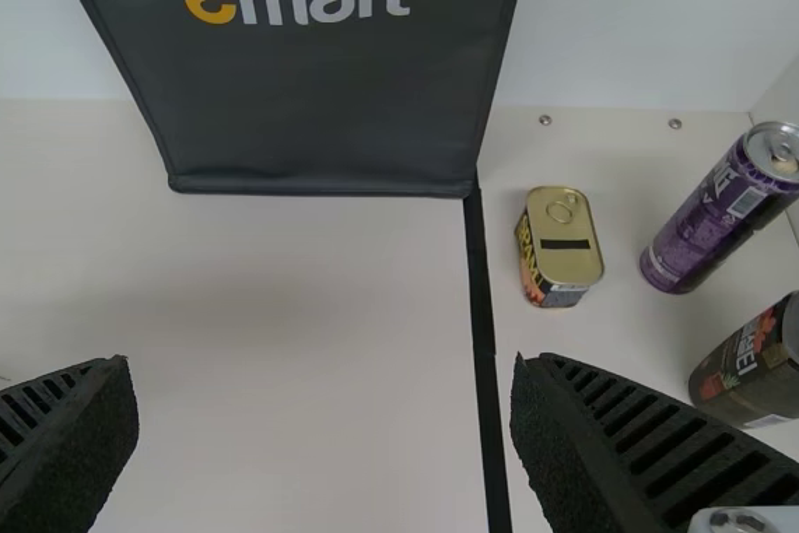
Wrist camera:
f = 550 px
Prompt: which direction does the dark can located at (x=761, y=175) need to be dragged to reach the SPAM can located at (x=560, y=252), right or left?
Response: Left.

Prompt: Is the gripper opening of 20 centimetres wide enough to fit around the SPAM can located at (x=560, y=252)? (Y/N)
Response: Y.

